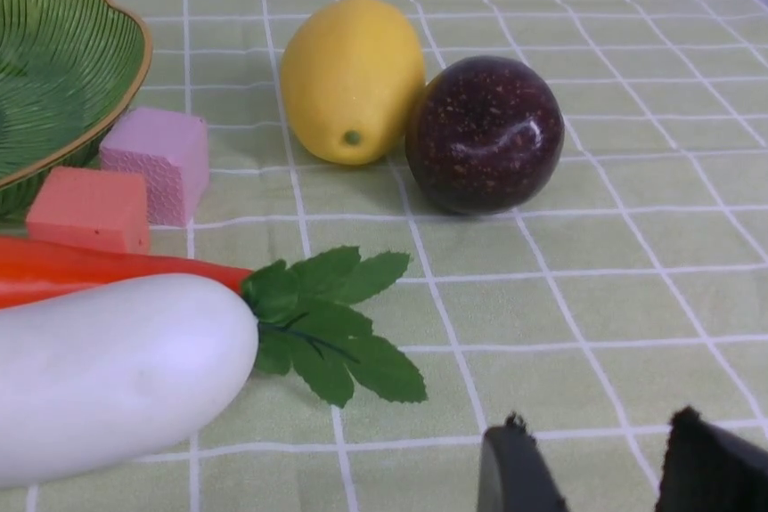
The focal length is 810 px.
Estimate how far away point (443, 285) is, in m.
0.321
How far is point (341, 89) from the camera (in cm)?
34.9
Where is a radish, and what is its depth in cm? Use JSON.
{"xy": [14, 396], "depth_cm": 22.3}
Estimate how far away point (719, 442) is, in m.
0.100
